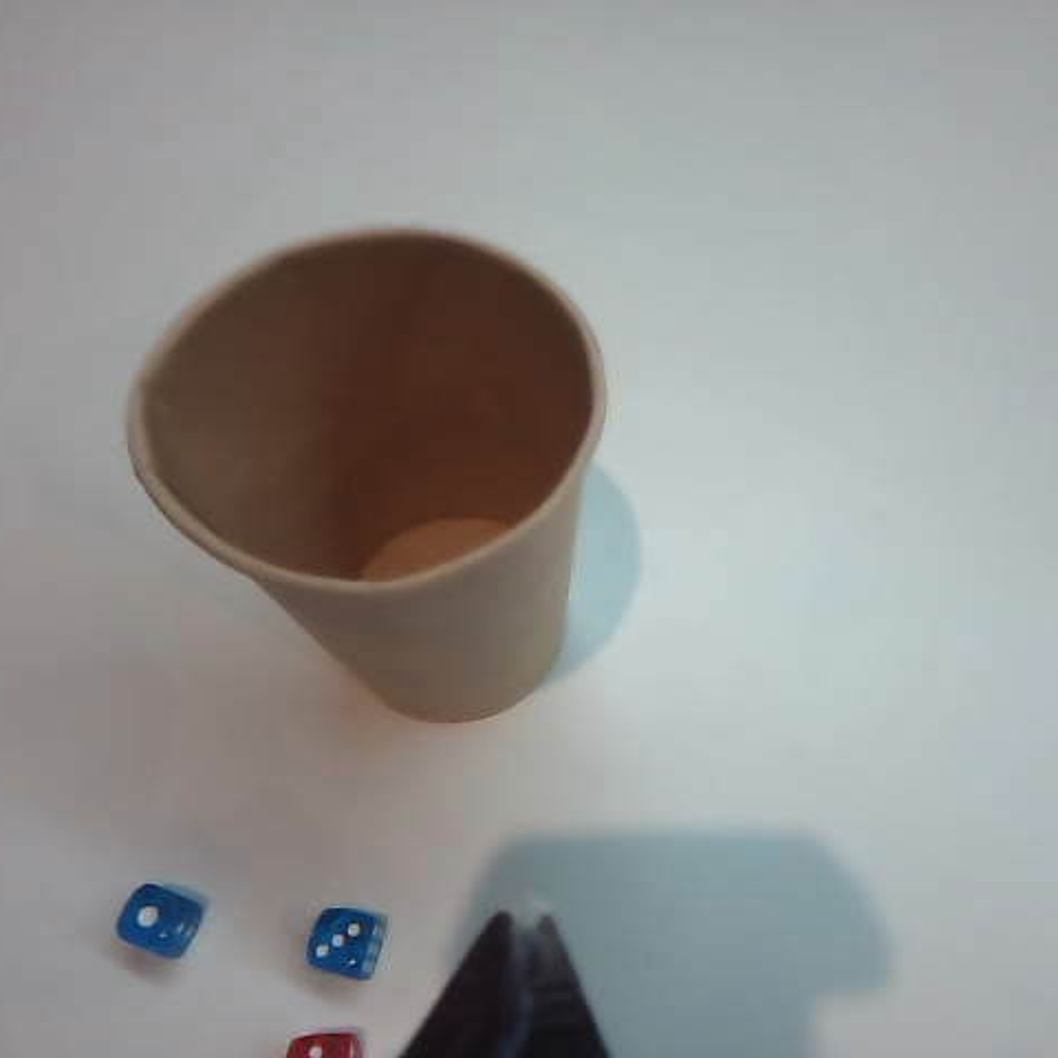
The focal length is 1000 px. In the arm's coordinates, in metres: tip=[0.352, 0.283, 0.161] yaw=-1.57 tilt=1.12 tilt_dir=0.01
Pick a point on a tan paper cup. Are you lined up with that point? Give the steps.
Tan paper cup: at (366, 419)
Going straight down, the gripper lands at: (589, 1047)
Gap right in the picture ≈ -0.049 m
Gap up in the picture ≈ 0.115 m
Picture right, in the arm's axes = (cos(yaw), sin(yaw)) = (cos(-1.57), sin(-1.57)) = (0.001, -1.000)
Picture up, in the arm's axes = (-sin(yaw), cos(yaw)) = (1.000, 0.001)
Move = gap right * picture right + gap up * picture up = -0.049 * (0.001, -1.000) + 0.115 * (1.000, 0.001) = (0.115, 0.049) m
Goal = tip + move = (0.352, 0.283) + (0.115, 0.049) = (0.467, 0.332) m
Distance to move = sqrt(0.115^2 + 0.049^2) = 0.125 m
Lined up (within 0.02 m)? 0.125 >= 0.02, so no
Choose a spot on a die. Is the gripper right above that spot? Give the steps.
Die: at (347, 937)
Going straight down, the gripper lands at: (589, 1047)
Gap right in the picture ≈ -0.048 m
Gap up in the picture ≈ 0.018 m
Picture right, in the arm's axes = (cos(yaw), sin(yaw)) = (cos(-1.57), sin(-1.57)) = (0.001, -1.000)
Picture up, in the arm's axes = (-sin(yaw), cos(yaw)) = (1.000, 0.001)
Move = gap right * picture right + gap up * picture up = -0.048 * (0.001, -1.000) + 0.018 * (1.000, 0.001) = (0.018, 0.048) m
Goal = tip + move = (0.352, 0.283) + (0.018, 0.048) = (0.370, 0.331) m
Distance to move = sqrt(0.018^2 + 0.048^2) = 0.051 m
Lined up (within 0.02 m)? 0.051 >= 0.02, so no
